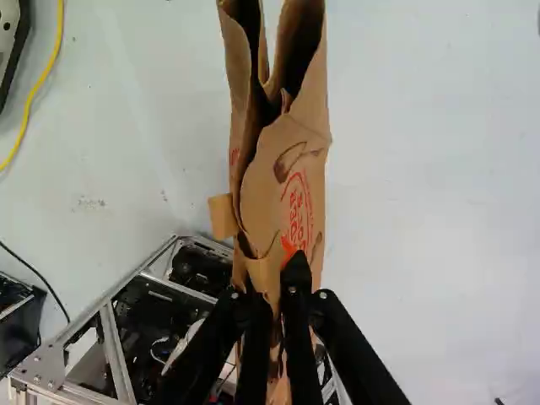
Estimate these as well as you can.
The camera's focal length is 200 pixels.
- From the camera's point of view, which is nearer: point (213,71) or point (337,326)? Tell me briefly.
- Point (337,326) is nearer.
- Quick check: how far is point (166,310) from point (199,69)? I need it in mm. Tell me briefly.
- It comes to 670 millimetres.
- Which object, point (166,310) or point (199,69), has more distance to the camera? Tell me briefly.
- Point (199,69) is farther.
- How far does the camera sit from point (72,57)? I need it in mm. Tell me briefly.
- About 595 millimetres.
